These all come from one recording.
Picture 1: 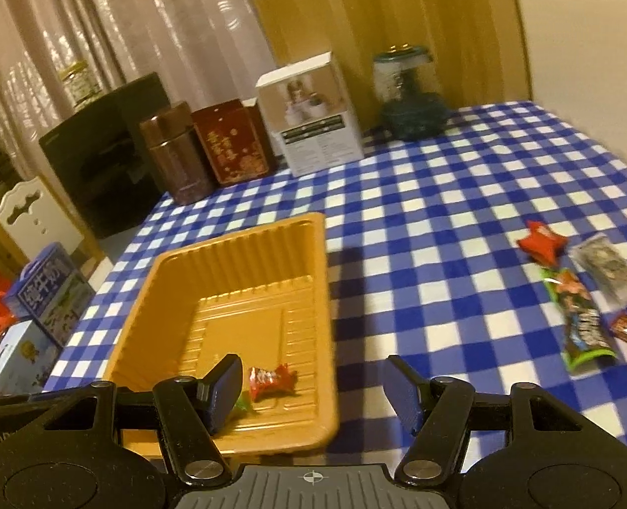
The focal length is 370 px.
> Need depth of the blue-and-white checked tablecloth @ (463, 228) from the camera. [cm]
40.4cm
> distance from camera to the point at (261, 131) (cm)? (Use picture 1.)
67.3cm
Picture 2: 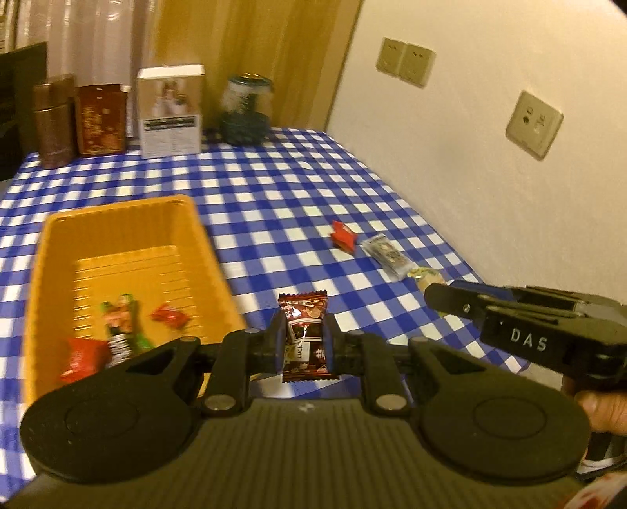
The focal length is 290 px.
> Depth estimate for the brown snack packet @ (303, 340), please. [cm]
14.2cm
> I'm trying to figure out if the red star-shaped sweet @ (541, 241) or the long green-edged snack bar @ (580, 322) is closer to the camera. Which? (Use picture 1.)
The long green-edged snack bar
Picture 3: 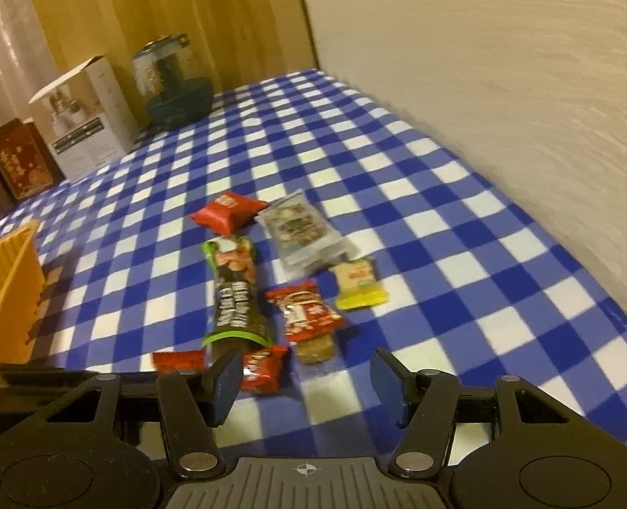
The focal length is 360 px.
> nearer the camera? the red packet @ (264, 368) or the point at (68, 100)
The red packet @ (264, 368)
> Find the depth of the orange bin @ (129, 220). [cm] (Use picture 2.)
33.5cm
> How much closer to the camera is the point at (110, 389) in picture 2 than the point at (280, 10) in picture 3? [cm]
55.5cm
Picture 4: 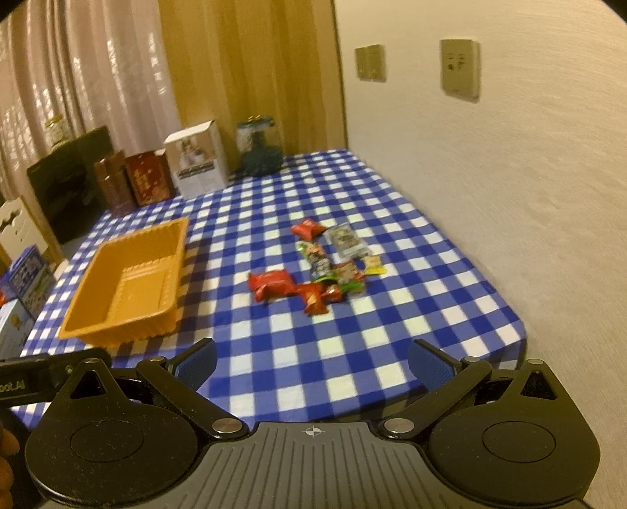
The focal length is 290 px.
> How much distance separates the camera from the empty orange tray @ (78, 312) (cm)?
36.1cm
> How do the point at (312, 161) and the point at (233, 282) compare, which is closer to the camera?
The point at (233, 282)
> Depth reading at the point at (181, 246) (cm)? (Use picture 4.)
45.2cm
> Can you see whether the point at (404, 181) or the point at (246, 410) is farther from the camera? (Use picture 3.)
The point at (404, 181)
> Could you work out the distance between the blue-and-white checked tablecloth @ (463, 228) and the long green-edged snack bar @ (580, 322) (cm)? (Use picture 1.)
19.2cm
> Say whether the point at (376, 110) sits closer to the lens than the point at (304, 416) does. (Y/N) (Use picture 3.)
N
